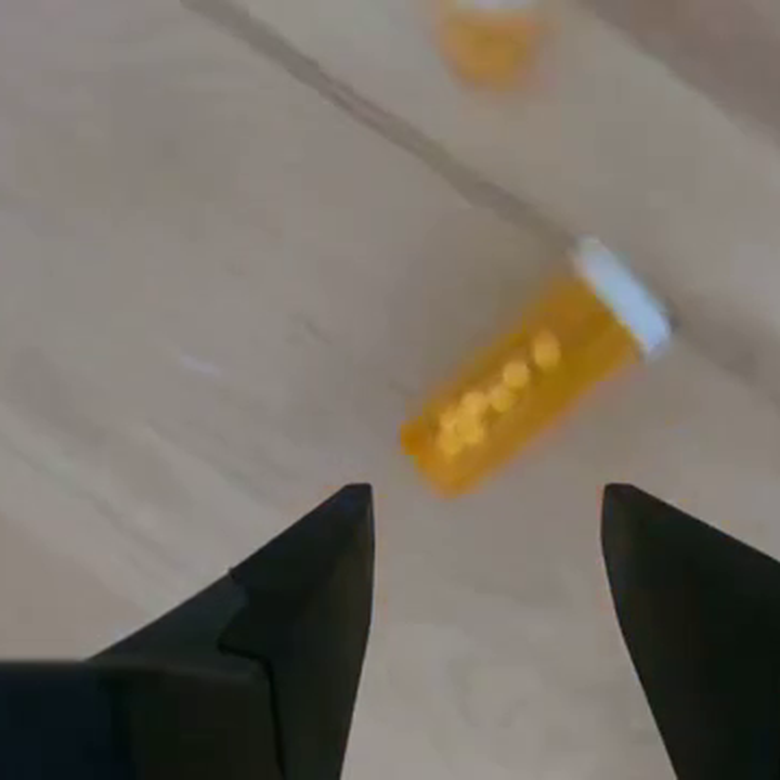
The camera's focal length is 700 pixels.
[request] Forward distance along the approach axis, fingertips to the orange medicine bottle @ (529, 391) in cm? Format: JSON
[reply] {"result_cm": 4.8}
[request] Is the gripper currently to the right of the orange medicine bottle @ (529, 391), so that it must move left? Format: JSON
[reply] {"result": false}
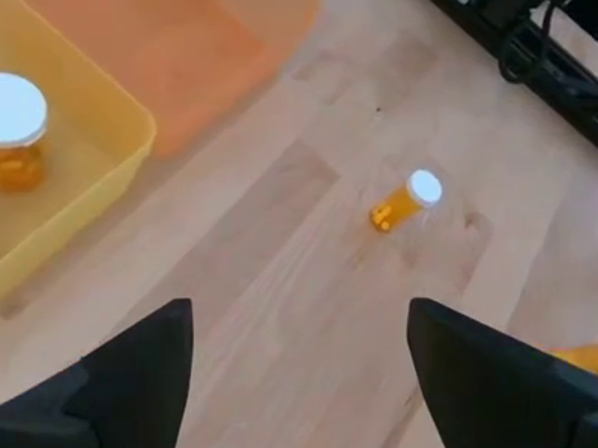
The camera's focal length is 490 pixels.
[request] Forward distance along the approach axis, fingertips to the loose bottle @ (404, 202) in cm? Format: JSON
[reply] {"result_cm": 25.1}
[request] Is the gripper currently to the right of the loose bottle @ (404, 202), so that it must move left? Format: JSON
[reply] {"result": false}
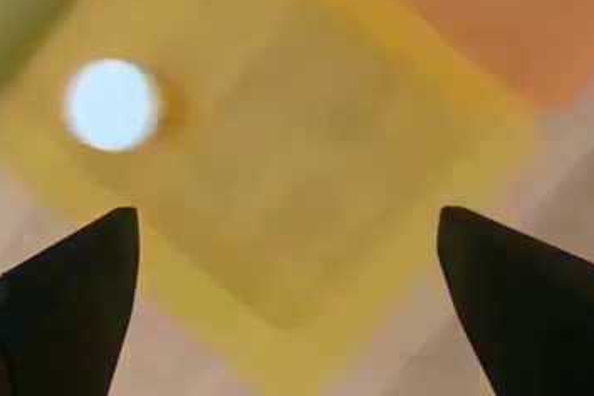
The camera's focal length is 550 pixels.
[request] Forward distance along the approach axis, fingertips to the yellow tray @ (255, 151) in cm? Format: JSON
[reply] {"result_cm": 20.6}
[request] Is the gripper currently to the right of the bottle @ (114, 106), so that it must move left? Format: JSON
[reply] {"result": true}
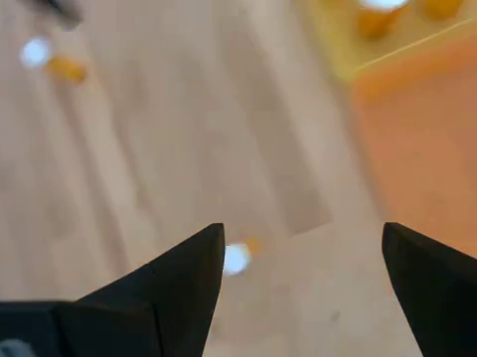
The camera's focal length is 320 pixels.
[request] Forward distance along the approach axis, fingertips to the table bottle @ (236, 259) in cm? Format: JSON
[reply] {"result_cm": 14.7}
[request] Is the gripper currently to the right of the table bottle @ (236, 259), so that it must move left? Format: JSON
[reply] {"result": true}
